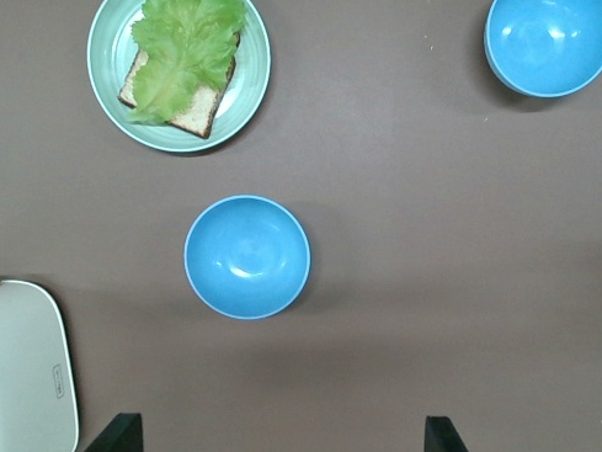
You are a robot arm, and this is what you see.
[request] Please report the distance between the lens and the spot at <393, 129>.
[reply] 54.9 centimeters
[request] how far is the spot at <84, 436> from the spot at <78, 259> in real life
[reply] 22.4 centimeters
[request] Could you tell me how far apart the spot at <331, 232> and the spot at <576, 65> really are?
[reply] 32.6 centimeters
